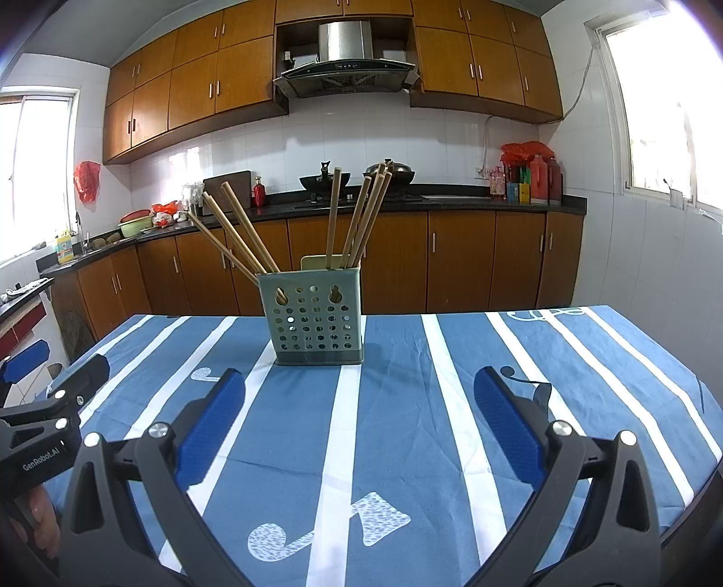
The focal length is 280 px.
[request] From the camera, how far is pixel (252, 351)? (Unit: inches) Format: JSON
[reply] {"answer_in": 16.7}
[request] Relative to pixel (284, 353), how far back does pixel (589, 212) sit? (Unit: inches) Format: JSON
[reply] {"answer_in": 37.8}
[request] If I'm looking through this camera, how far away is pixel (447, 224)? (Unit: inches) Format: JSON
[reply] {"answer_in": 57.2}
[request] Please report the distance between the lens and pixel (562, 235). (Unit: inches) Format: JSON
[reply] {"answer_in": 57.4}
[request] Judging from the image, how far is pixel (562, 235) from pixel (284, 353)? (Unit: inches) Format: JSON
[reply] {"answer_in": 73.4}
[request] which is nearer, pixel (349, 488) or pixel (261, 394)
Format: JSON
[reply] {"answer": "pixel (349, 488)"}
